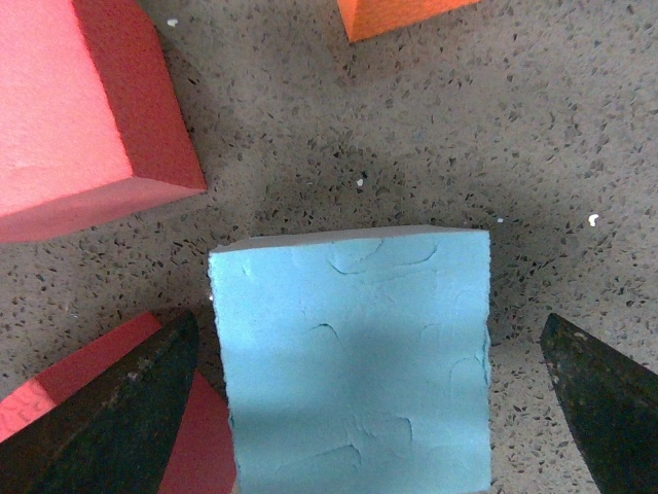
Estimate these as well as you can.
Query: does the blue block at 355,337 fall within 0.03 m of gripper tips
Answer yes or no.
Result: Yes.
